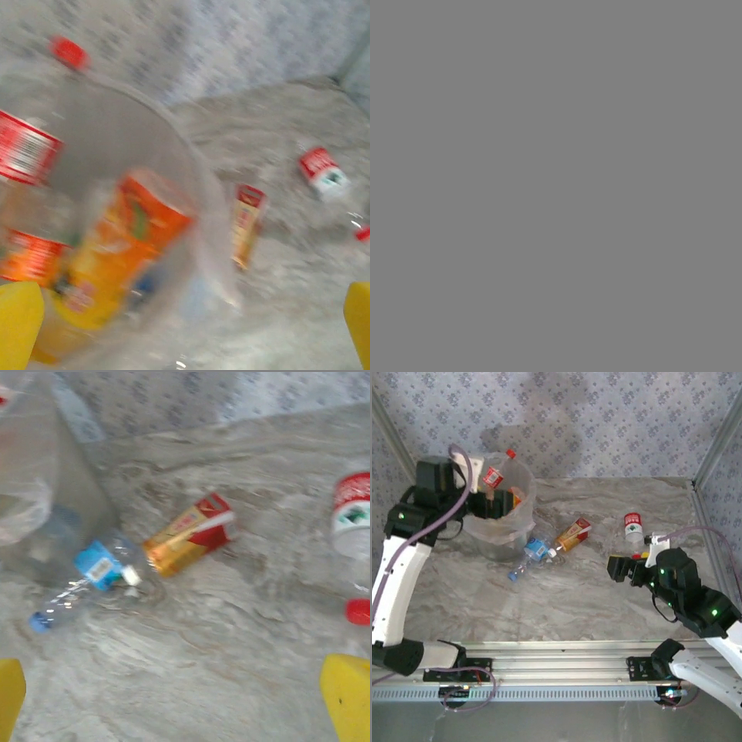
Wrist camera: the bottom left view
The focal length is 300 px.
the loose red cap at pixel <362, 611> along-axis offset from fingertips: 0.19 meters
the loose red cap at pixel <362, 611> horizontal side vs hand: right
